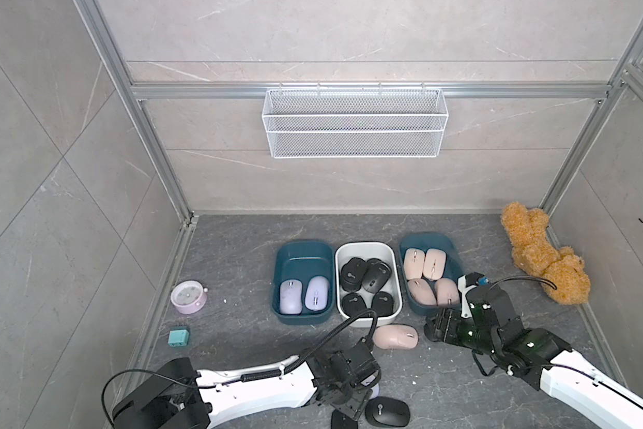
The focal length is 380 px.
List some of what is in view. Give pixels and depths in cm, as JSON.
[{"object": "pink mouse", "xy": [418, 289], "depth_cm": 100.4}, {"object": "brown teddy bear", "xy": [564, 275], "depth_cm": 96.4}, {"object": "purple round alarm clock", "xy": [189, 297], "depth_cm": 100.4}, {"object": "small teal cube", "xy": [178, 337], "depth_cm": 93.3}, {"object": "white wire mesh basket", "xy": [301, 127], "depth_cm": 90.2}]
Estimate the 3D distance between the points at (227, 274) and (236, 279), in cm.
3.4
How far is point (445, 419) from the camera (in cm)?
83.3
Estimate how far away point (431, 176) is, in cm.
116.5
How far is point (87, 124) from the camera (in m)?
0.81
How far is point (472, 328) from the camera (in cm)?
68.8
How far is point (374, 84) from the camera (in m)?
0.93
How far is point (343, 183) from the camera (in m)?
1.19
